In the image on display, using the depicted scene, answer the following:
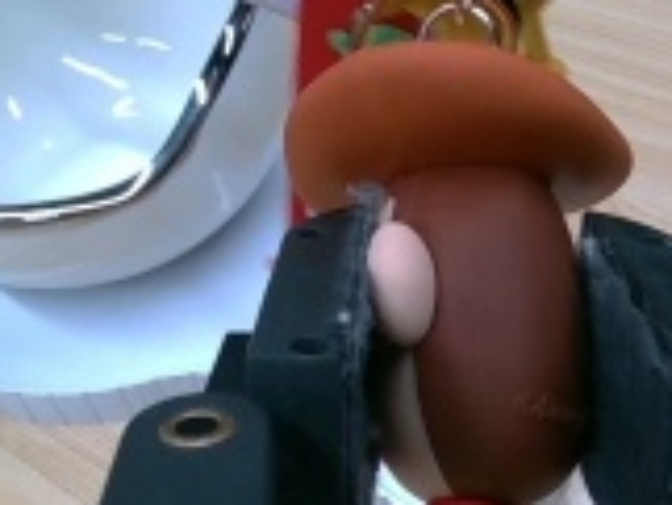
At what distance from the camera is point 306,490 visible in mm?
78

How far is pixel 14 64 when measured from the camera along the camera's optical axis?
0.983ft

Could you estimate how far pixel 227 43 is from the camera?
22.9 centimetres

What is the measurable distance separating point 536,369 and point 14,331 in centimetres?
21.9

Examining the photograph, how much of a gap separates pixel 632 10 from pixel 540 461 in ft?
1.02

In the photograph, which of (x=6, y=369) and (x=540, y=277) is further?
(x=6, y=369)

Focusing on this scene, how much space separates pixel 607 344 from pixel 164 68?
237 millimetres

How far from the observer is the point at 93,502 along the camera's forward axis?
248 millimetres

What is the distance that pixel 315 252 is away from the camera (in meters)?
0.09

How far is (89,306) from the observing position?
10.92 inches

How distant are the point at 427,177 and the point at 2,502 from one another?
0.20 m

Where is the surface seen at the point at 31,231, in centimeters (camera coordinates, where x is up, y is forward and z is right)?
(0.5, 22.8, -7.4)

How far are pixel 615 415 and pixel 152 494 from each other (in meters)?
0.04

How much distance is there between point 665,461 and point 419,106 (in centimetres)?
4.4

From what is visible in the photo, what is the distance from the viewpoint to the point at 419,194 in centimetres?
10.0

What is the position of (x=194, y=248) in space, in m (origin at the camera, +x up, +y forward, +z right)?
(0.001, 0.265, -0.040)

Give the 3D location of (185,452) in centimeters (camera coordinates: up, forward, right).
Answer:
(-1.5, 6.9, -1.1)

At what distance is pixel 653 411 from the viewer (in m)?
0.08

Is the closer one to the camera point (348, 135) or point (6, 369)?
point (348, 135)

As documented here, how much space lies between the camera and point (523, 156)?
0.10 meters
